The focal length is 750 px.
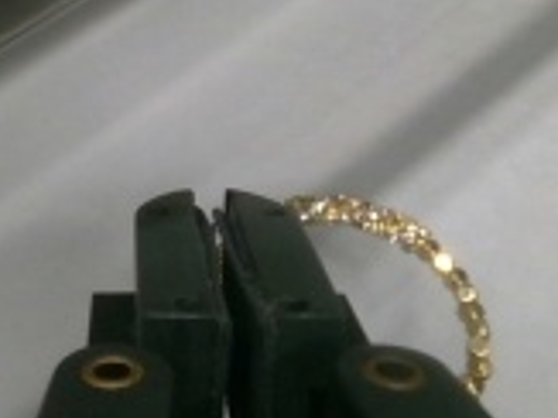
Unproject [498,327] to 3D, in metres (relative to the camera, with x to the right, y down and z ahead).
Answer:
(0.036, 0.020, 0.136)

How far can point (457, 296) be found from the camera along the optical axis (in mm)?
131

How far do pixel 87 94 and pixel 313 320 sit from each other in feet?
0.280

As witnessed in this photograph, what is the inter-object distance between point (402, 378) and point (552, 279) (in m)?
0.076

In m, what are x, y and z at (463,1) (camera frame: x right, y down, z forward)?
(0.038, -0.044, 0.169)

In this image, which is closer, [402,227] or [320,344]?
[320,344]

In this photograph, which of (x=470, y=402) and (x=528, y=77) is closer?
(x=470, y=402)

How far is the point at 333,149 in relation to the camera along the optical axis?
147 millimetres

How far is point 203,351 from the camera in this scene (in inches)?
3.12

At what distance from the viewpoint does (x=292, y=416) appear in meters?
0.080

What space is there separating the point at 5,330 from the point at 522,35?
120 millimetres

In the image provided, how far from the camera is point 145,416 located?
6.6cm

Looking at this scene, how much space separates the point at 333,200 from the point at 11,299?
58mm

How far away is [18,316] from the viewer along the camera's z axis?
123 millimetres

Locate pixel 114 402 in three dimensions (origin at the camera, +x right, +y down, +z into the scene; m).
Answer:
(-0.015, 0.018, 0.067)

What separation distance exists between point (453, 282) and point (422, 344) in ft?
0.040

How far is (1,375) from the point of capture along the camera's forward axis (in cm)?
11.8

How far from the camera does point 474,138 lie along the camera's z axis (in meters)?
0.153

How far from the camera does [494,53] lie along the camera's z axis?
163 mm

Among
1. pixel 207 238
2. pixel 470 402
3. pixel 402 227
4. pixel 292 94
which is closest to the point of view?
pixel 470 402

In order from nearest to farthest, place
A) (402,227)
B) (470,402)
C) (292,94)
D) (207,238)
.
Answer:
1. (470,402)
2. (207,238)
3. (402,227)
4. (292,94)

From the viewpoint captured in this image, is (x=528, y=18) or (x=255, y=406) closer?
(x=255, y=406)
